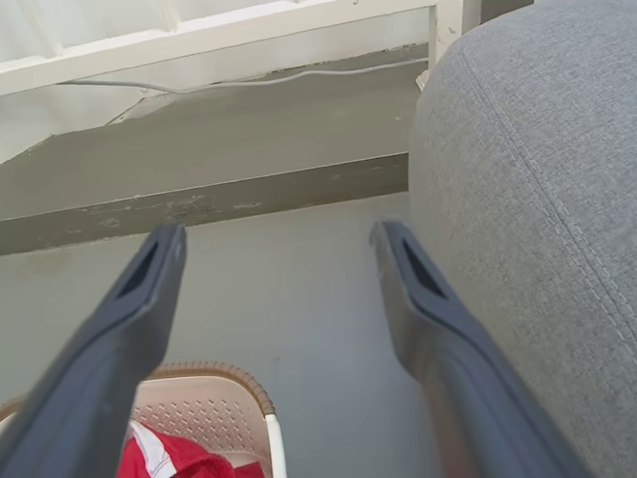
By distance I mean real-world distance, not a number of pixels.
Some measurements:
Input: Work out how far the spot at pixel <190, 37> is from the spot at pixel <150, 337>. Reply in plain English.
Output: Around 68.5 cm.
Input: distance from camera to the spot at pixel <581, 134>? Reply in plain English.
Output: It's 27.4 cm away.
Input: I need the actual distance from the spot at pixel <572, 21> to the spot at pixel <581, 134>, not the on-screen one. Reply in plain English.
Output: Close to 12.4 cm.
